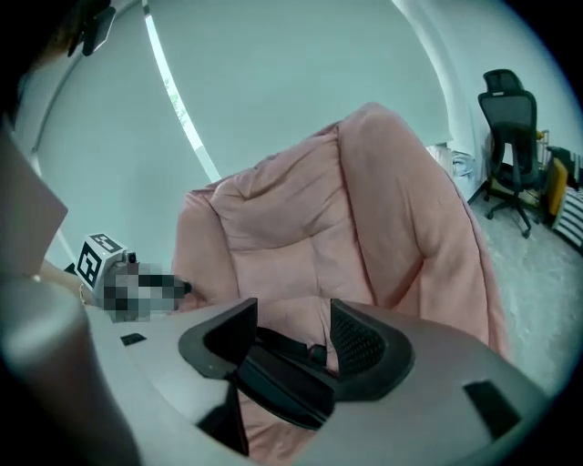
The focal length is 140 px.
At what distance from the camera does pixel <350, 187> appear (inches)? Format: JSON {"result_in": 10}
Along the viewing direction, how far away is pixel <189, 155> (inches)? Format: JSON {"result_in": 18}
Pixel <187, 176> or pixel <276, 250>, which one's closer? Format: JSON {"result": "pixel <276, 250>"}
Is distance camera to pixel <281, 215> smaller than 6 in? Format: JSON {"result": false}
